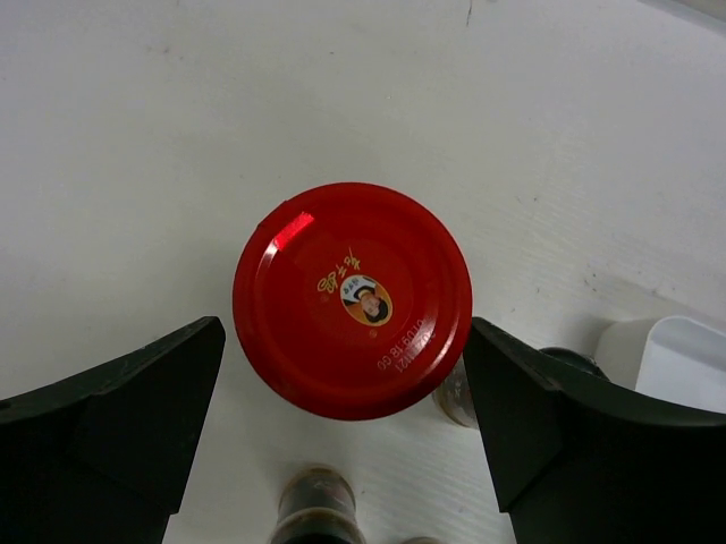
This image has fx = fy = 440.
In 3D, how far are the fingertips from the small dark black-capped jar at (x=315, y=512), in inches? 2.7 in
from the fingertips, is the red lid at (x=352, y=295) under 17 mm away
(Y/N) N
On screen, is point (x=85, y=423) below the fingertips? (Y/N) Y
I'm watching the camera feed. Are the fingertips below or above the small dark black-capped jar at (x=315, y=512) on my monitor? above
